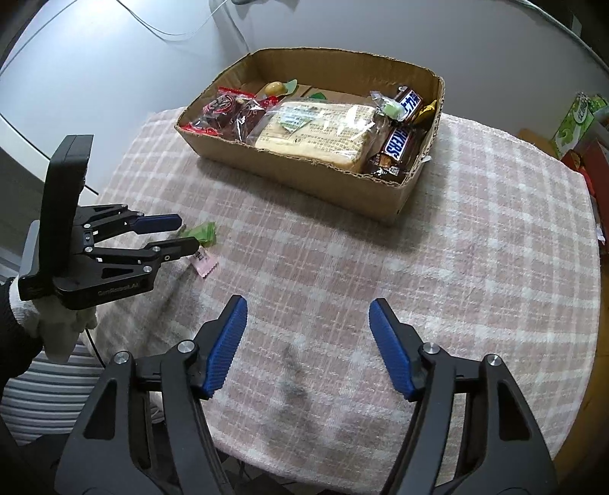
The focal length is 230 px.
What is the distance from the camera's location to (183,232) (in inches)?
9.11

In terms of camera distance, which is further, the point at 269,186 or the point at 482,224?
the point at 269,186

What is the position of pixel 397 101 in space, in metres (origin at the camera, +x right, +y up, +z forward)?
(0.085, 0.128, 0.177)

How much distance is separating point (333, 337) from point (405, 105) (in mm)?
213

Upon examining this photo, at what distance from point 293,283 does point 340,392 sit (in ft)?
0.310

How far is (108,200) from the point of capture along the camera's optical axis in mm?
302

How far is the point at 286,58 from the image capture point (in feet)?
0.790

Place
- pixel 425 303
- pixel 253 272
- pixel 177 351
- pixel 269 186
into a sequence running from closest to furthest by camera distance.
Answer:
pixel 177 351 → pixel 425 303 → pixel 253 272 → pixel 269 186

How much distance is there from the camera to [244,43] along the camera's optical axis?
0.533m

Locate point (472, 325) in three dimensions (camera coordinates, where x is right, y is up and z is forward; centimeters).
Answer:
(13.1, -6.7, 14.2)

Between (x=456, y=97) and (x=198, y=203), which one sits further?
(x=456, y=97)

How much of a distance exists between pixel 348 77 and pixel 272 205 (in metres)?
0.182

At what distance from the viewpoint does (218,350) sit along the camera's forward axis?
75 millimetres

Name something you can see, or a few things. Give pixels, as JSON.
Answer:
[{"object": "green printed carton", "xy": [574, 122]}]

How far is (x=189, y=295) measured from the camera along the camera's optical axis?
0.202 metres

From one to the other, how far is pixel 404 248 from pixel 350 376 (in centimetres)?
10.8

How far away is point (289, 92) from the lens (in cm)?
25.9

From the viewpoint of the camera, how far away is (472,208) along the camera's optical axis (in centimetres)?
17.4
